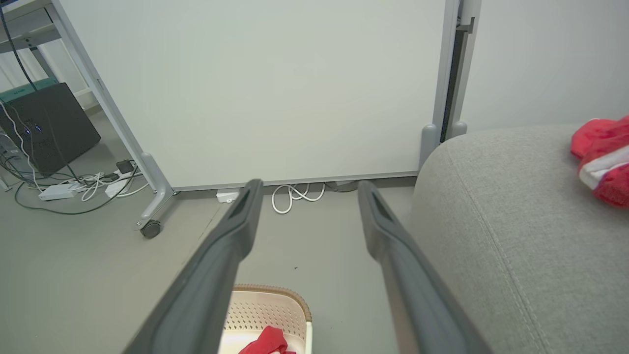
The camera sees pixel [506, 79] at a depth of 592 mm.
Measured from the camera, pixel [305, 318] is 400 mm away.
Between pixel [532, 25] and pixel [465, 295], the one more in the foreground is pixel [465, 295].
